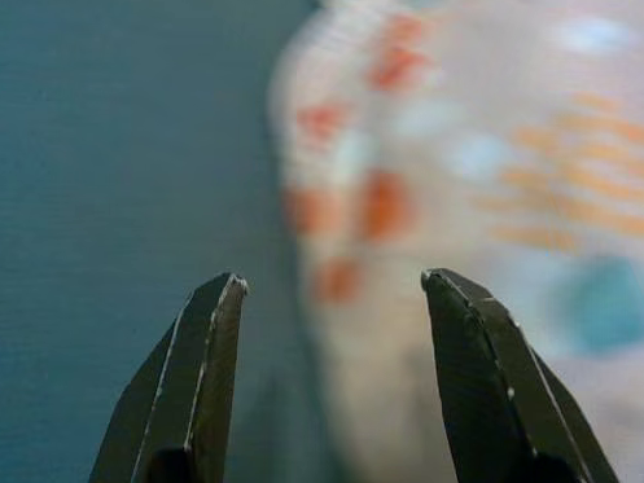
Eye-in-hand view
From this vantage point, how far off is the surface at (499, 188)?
About 6.5 inches from the camera.
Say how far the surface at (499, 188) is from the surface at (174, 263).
4.7 inches or so.
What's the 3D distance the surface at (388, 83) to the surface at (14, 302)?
Roughly 6.5 inches in a straight line.
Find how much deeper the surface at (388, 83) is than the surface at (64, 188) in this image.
It's 1.7 inches farther away.
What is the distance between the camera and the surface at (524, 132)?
I'd say 6.7 inches.
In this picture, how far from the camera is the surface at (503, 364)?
That's 3.1 inches.
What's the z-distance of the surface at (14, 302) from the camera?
About 5.8 inches from the camera.
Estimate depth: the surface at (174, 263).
About 7.8 inches.
